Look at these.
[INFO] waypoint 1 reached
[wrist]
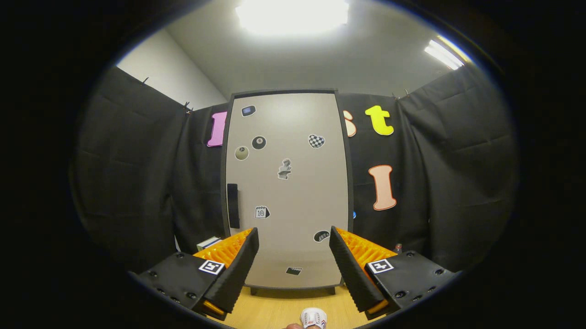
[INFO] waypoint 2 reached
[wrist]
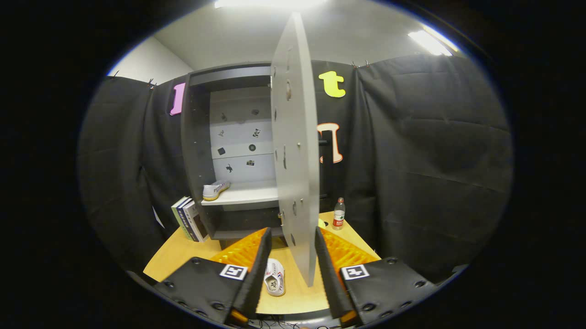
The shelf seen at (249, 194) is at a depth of 60.0 centimetres.
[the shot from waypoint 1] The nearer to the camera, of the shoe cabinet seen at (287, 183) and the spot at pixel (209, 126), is the shoe cabinet seen at (287, 183).
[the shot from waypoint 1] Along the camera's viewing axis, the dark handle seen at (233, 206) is 37.1 centimetres out.
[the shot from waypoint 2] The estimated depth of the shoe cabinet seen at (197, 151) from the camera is 53.9 centimetres.
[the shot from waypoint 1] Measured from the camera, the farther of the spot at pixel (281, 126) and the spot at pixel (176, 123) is the spot at pixel (176, 123).
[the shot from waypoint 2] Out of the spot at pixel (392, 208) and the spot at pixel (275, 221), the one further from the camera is the spot at pixel (392, 208).
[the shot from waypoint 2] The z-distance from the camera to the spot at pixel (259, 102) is 71.1 centimetres.
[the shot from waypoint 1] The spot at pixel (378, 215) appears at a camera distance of 85.7 centimetres.
